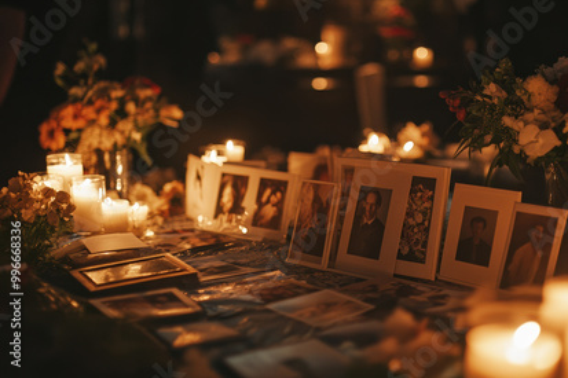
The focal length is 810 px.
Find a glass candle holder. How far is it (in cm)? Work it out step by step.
Pixel: (88, 202)
Edges: (88, 175), (88, 231)
Apparent span = 231 - 175 = 56 px
Real span ≈ 9.5 cm
Depth = focal length · real span / apparent span = 810 · 9.5 / 56 = 137.4 cm
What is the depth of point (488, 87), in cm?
111.2
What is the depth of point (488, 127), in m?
1.126
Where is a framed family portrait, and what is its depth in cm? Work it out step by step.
Pixel: (134, 272)
Edges: (76, 278), (191, 267)
Apparent span = √((191 - 76)² + (278 - 267)²) = 116 px
Real span ≈ 16.2 cm
Depth = focal length · real span / apparent span = 810 · 16.2 / 116 = 113.1 cm
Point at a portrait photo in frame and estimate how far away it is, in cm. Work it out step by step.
Pixel: (396, 215)
Edges: (377, 160), (411, 275)
Apparent span = √((411 - 377)² + (275 - 160)²) = 120 px
Real span ≈ 17.4 cm
Depth = focal length · real span / apparent span = 810 · 17.4 / 120 = 117.4 cm
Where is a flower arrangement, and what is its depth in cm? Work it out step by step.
Pixel: (103, 110)
Edges: (54, 109), (182, 113)
Apparent span = √((182 - 54)² + (113 - 109)²) = 128 px
Real span ≈ 23.7 cm
Depth = focal length · real span / apparent span = 810 · 23.7 / 128 = 150.0 cm
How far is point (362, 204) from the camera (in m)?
1.193
